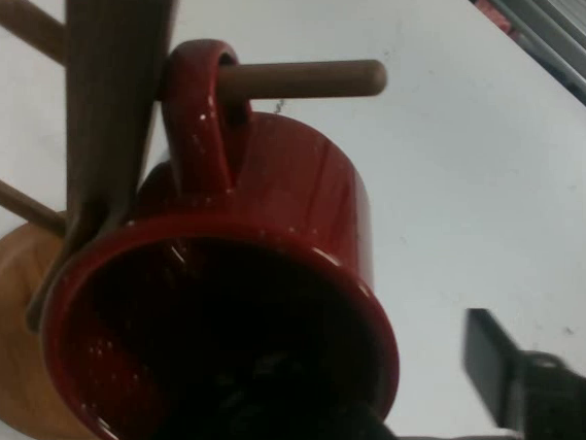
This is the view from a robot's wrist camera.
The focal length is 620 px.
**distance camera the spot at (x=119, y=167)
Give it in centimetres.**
19.1 cm

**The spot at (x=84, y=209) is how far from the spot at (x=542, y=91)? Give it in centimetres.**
54.1 cm

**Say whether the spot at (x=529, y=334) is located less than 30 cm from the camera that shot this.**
nope

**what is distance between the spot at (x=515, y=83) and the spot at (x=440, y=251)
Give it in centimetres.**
22.3 cm

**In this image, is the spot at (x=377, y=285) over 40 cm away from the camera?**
yep

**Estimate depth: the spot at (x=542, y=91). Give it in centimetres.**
63.2 cm

